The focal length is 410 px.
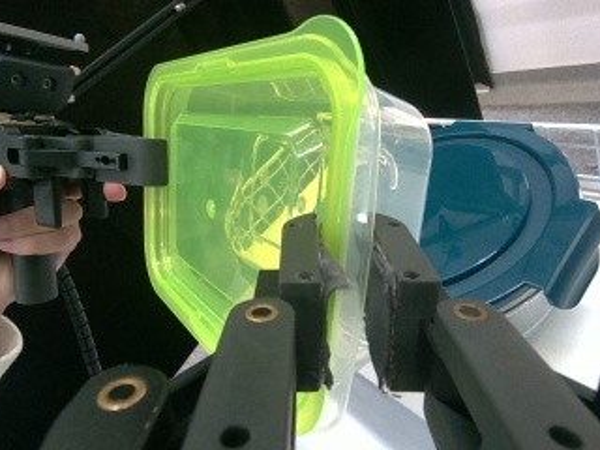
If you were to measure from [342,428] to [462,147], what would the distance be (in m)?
0.345

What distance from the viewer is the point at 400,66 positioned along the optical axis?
1453 millimetres

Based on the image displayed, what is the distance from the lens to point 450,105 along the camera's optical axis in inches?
58.11

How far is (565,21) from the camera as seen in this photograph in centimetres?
144.1

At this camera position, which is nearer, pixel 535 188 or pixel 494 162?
pixel 535 188

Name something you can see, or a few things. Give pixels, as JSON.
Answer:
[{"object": "yellow-green lid", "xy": [257, 188]}]

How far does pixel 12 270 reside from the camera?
29.6cm

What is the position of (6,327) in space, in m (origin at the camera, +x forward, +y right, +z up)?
(0.346, -0.248, -0.086)

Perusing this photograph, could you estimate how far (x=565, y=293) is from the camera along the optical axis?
0.167m

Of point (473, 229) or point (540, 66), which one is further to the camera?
point (540, 66)

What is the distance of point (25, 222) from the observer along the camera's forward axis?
26.9 centimetres

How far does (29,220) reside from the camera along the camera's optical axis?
0.883 feet

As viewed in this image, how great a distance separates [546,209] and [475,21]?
1800 mm

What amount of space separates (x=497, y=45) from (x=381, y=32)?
620 millimetres

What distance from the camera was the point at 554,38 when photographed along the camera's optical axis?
151.0 cm

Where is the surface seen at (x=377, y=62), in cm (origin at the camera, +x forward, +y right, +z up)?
(148.0, 28.5, 59.3)

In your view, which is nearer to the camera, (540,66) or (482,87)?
(540,66)

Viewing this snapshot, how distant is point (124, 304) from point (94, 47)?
2.285ft
